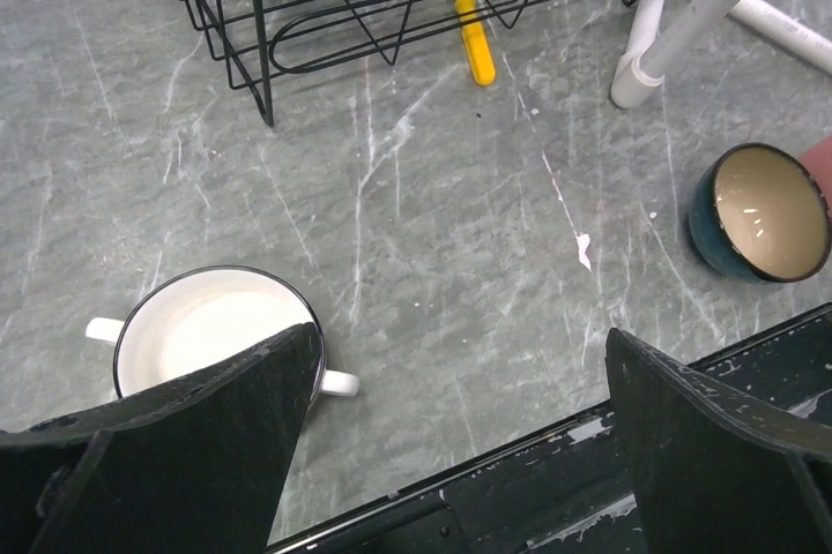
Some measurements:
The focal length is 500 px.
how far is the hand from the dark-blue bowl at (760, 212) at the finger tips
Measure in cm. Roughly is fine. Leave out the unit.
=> 41
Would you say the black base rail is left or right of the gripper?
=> right
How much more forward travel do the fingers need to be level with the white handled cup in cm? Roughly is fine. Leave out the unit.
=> 9
